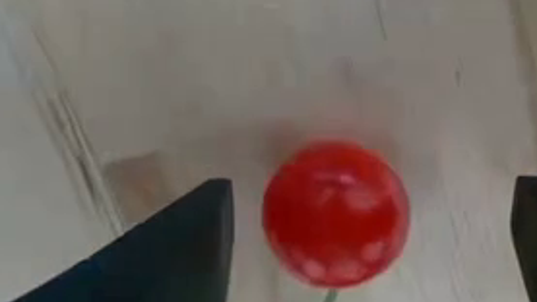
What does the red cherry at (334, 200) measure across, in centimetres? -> 2.5
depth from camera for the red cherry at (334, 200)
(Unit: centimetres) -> 10.4
